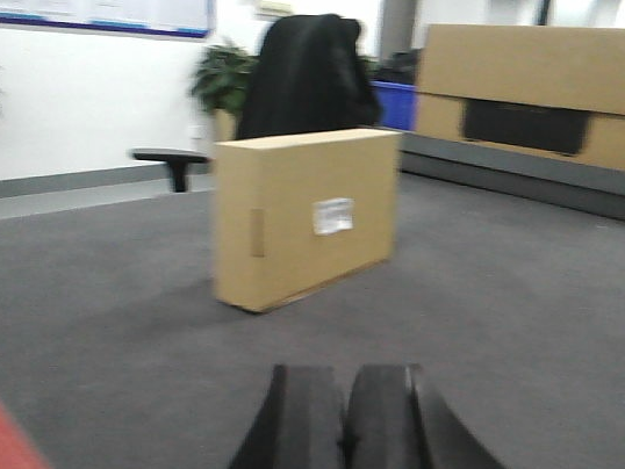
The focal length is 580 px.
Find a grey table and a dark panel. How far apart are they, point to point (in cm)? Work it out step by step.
Grey table: at (532, 305), depth ≈ 60.0 cm
Dark panel: at (526, 123), depth ≈ 107.9 cm
Gap across the image ≈ 32.4 cm
Depth gap = 107.9 − 60.0 = 47.9 cm
Total distance = √(gap across the image² + depth gap²) = √(32.4² + 47.9²) = 57.8 cm
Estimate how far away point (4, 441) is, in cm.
36.1
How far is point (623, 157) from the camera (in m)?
0.971
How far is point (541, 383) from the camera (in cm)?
46.3
